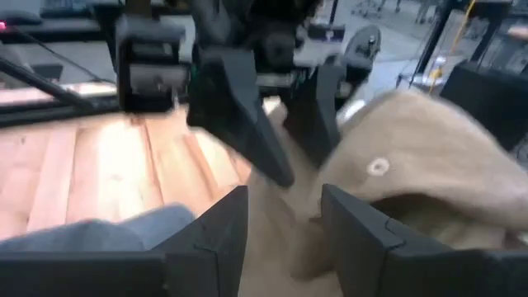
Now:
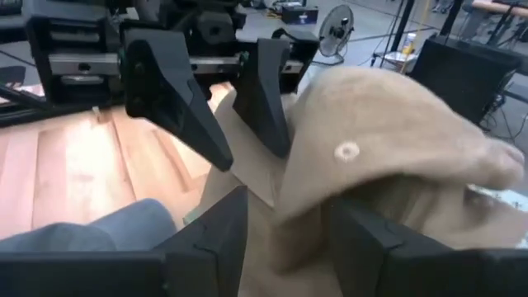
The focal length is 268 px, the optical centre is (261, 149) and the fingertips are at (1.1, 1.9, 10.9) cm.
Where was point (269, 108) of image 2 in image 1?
[325, 129]
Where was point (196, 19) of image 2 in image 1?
[263, 40]
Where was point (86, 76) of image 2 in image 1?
[155, 86]
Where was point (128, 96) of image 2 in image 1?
[191, 108]
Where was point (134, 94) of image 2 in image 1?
[199, 108]
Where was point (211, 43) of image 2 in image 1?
[274, 64]
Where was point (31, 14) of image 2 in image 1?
[126, 33]
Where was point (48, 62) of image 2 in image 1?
[128, 73]
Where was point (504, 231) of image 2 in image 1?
out of view
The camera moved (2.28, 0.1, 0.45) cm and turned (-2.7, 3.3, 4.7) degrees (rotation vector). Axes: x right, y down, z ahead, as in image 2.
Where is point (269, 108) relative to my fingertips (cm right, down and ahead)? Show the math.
Same point in image 1: (325, 129)
Lens distortion: small
With the camera's turn undone = (325, 129) rotated by (2.7, -3.3, -4.7) degrees = (307, 112)
Shift in x = 307 - 269 = 38 px
Pixels from centre = 307 - 261 = 46 px
Depth = (focal length × move right - pixels from centre × move ahead) / shift = (268 × 2.28 - 46 × 0.45) / 38 = (611.04 - 20.7) / 38 = 590.34 / 38 = 15.5 cm
Right of the camera = (x - centre x) × depth / focal length = (269 - 261) × 15.5 / 268 = 0.5 cm
Down from the camera = (y - centre y) × depth / focal length = (108 - 149) × 15.5 / 268 = -2.4 cm
Offset = (right, down, depth) - fingertips = (0.5, -2.4, 15.5) - (1.1, 1.9, 10.9) = (-0.6, -4.3, 4.6) cm
Is that point where the fingertips would close? no
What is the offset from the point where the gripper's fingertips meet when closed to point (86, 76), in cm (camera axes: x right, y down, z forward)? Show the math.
Same point in image 1: (155, 86)
Lens distortion: small
With the camera's turn undone = (155, 86) rotated by (2.7, -3.3, -4.7) degrees = (130, 81)
Shift in x = 130 - 86 = 44 px
Pixels from centre = 130 - 261 = -131 px
Depth = (focal length × move right - pixels from centre × move ahead) / shift = (268 × 2.28 - (-131) × 0.45) / 44 = (611.04 - (-58.95)) / 44 = 669.99 / 44 = 15.2 cm
Right of the camera ≈ -10.1 cm
Down from the camera ≈ -4.2 cm
Offset = (right, down, depth) - fingertips = (-10.1, -4.2, 15.2) - (1.1, 1.9, 10.9) = (-11.2, -6.1, 4.3) cm
Is that point where the fingertips would close? no
